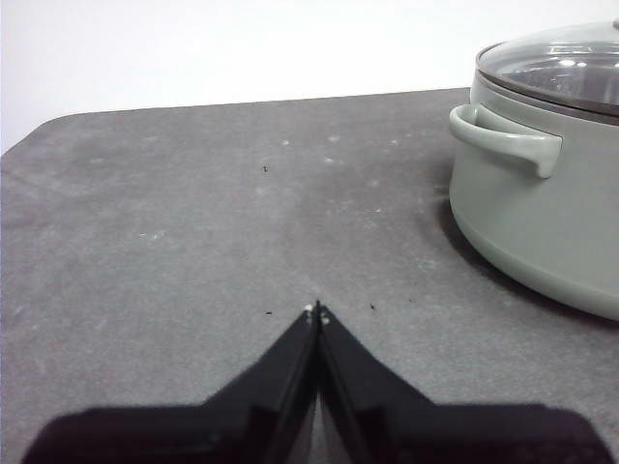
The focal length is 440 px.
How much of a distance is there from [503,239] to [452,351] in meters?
0.083

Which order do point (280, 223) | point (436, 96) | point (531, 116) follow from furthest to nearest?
1. point (436, 96)
2. point (280, 223)
3. point (531, 116)

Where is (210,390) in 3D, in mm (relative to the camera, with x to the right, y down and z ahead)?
(-62, 92, 256)

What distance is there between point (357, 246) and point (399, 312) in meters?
0.086

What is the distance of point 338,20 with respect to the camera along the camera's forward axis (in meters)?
0.708

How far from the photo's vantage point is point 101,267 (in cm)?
36.0

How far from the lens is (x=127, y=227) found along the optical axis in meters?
0.412

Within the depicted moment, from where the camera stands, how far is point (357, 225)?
40.4 centimetres

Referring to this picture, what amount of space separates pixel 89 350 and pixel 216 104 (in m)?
0.550

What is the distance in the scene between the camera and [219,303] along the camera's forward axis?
319 mm

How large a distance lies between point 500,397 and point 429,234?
0.168m

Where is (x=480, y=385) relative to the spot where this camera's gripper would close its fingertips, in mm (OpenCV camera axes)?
(94, 61, 120)

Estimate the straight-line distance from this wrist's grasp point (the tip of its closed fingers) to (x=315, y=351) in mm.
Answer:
21

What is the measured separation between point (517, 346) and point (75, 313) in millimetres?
300

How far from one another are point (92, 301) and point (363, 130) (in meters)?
0.423

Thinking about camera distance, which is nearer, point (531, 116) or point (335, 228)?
point (531, 116)

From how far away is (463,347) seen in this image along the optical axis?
0.276 meters

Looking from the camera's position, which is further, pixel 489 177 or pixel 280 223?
pixel 280 223

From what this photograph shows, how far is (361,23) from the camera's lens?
715 millimetres

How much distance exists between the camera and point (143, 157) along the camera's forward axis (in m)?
0.557

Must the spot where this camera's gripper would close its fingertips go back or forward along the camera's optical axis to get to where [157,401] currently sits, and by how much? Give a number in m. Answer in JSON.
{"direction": "forward", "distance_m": 0.118}

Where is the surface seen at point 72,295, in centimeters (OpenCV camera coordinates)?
(-18.3, 4.7, 33.1)

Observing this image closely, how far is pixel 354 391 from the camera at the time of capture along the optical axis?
0.083m

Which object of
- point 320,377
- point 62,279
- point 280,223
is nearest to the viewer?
point 320,377

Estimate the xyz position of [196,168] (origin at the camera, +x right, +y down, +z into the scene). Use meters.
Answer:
(-0.142, -0.076, 0.523)

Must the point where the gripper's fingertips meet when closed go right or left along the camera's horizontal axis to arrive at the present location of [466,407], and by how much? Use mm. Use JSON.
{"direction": "right", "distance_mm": 20}
